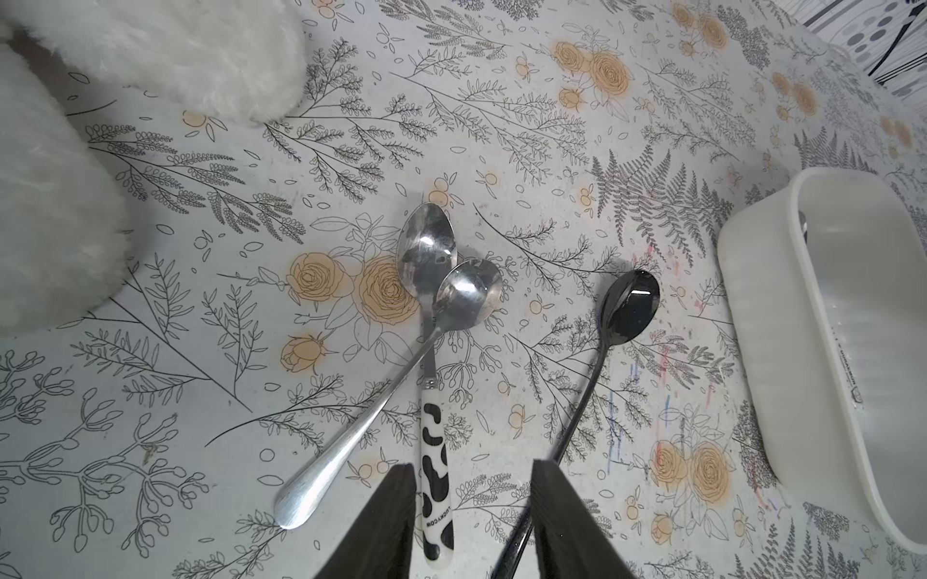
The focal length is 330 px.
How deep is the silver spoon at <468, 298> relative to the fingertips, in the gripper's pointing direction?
97 mm.
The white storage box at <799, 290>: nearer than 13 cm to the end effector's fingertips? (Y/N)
N.
